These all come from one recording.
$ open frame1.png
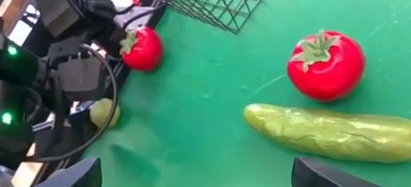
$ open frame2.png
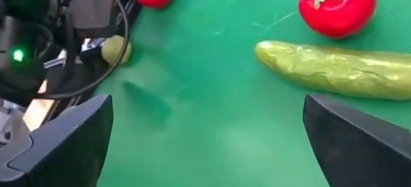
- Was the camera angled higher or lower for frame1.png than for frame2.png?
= higher
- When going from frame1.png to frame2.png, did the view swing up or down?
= down
